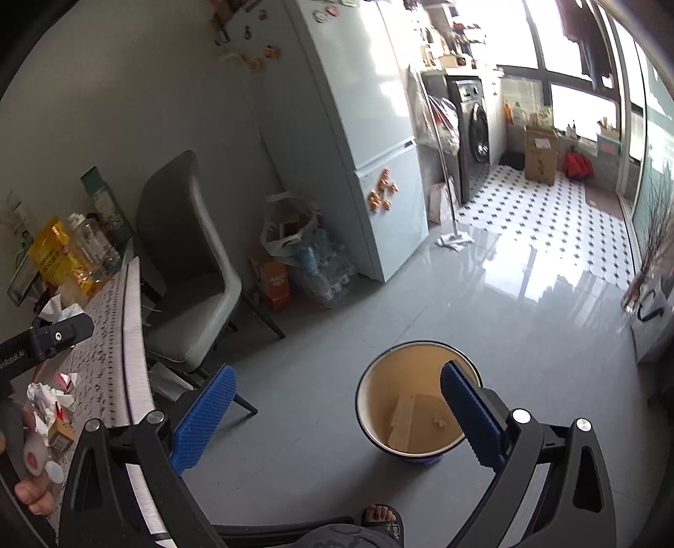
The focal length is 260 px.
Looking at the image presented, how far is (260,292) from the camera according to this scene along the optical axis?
1355mm

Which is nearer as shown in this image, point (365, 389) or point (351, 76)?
point (365, 389)

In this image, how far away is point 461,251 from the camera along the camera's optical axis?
4.100ft

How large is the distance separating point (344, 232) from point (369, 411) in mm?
842

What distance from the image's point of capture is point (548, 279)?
3.102 ft

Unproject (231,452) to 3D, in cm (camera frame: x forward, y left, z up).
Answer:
(81.3, 41.7, -64.6)

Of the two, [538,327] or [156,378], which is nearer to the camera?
[538,327]

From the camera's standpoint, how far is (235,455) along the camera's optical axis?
31.62 inches

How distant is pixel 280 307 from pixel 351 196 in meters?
0.664

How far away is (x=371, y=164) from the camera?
0.893m

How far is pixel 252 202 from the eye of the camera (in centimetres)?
118.4

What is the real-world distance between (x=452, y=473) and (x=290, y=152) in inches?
53.19

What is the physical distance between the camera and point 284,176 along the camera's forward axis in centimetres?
116.9

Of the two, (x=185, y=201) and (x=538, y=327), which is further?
(x=538, y=327)

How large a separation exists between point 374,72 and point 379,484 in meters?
1.444

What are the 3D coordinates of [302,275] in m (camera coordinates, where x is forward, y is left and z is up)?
(1.182, 0.157, 0.066)

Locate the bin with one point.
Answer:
(415, 398)

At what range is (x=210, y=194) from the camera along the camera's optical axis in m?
1.031
